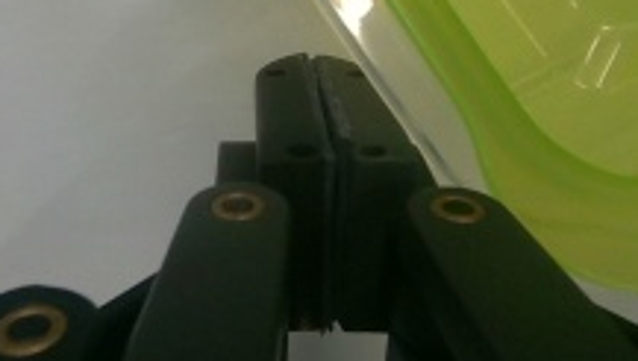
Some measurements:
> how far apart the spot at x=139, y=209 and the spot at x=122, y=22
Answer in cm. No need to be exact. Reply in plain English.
Just about 4 centimetres.
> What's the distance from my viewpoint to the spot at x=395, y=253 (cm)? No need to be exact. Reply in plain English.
The depth is 8 centimetres.
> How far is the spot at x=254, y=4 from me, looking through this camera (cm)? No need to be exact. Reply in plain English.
I'd estimate 13 centimetres.
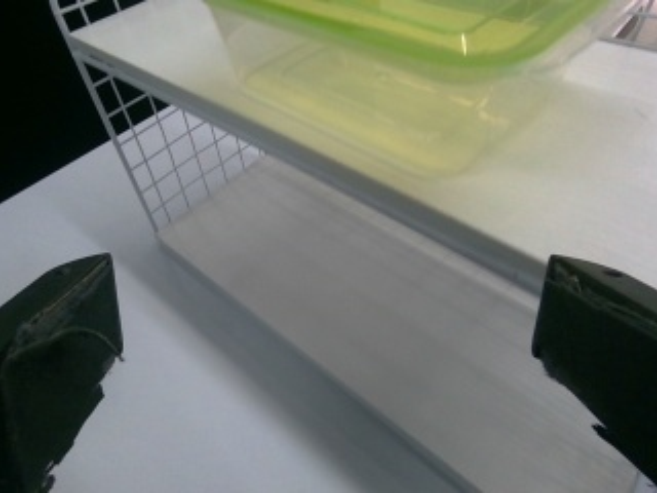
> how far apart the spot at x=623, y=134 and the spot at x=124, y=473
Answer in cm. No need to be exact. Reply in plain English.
Just about 33 centimetres.
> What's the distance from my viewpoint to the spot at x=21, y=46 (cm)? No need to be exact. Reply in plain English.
The depth is 76 centimetres.
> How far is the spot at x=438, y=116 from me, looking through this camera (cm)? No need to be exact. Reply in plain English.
I'd estimate 17 centimetres.
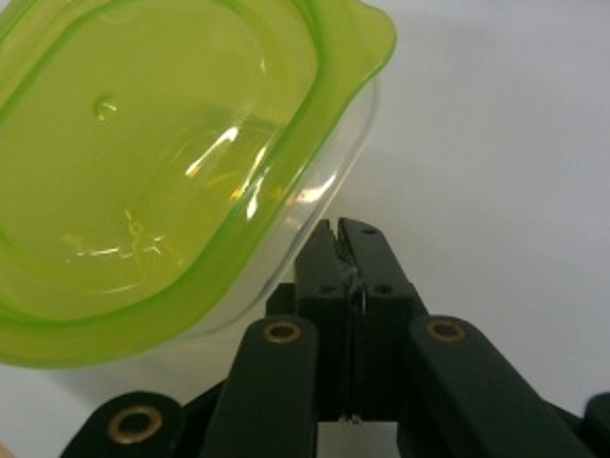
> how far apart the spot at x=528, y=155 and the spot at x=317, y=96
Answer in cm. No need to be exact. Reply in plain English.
Just about 7 centimetres.
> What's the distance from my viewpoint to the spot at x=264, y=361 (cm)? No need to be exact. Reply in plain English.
The depth is 6 centimetres.
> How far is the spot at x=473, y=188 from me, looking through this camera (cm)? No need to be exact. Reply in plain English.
I'd estimate 13 centimetres.
